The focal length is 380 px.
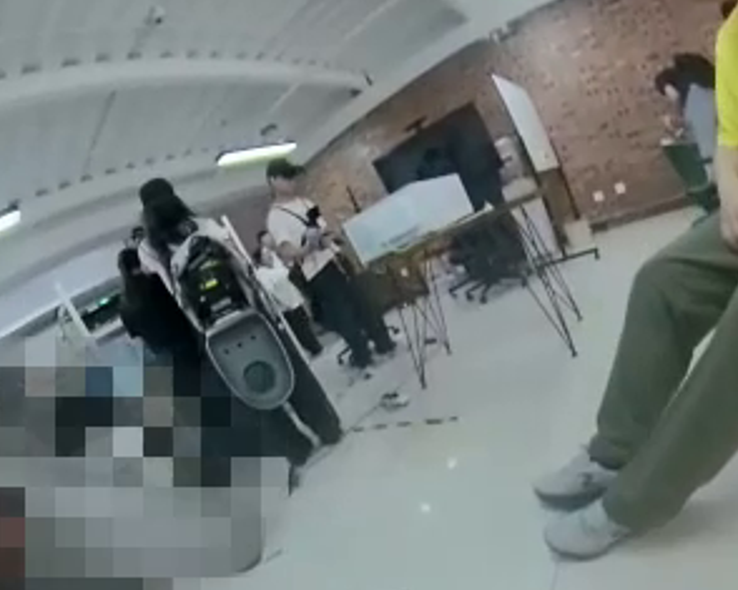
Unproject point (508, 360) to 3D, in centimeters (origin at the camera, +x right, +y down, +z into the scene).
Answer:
(73.9, 32.4, 190.9)

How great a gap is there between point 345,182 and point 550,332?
160.74 inches

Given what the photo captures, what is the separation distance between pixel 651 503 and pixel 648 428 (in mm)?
217

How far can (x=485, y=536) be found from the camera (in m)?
0.850

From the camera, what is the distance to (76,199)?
3407 mm

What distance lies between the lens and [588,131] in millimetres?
3642

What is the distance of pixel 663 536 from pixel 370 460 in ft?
4.105

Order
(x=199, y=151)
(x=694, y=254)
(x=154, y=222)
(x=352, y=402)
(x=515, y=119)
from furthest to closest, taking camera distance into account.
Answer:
(x=199, y=151), (x=515, y=119), (x=352, y=402), (x=154, y=222), (x=694, y=254)

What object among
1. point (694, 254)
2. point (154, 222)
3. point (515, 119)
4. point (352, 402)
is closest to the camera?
point (694, 254)

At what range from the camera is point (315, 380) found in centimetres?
210.8

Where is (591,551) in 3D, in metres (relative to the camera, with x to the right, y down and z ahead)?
(0.490, 0.533, 0.608)

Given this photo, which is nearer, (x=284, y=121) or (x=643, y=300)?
(x=643, y=300)

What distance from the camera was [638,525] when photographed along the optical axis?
55.4cm

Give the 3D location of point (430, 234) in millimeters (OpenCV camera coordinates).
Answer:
(286, -290, 1830)

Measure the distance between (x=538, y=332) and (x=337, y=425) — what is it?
50.58 inches

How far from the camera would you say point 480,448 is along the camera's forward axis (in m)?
1.276

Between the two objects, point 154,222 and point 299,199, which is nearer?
point 154,222

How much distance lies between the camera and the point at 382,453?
1.613m

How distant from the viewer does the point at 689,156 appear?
2.725 m

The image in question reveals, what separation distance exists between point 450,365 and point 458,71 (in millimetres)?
3560

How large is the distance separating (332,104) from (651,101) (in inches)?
145.70

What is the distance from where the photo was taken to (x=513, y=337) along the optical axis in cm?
216.5

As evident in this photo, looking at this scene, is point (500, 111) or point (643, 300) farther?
point (500, 111)
